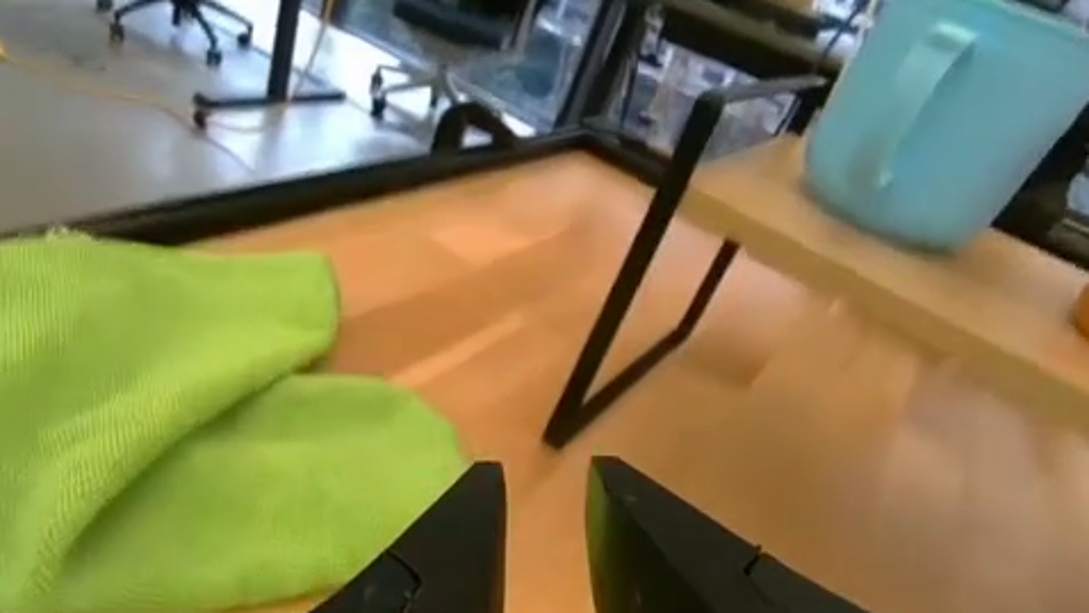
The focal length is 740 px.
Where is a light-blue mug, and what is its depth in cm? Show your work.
Position in the image: (973, 76)
Edges: (858, 52), (1035, 164)
Apparent size = √((1035 - 858)² + (164 - 52)²) = 209 px
Actual size ≈ 8.2 cm
Depth = focal length × actual size / apparent size = 740 × 8.2 / 209 = 29.0 cm
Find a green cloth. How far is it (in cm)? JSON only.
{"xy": [53, 445], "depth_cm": 25.5}
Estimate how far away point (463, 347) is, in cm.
43.2
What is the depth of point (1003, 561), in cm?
42.5
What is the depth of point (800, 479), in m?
0.430
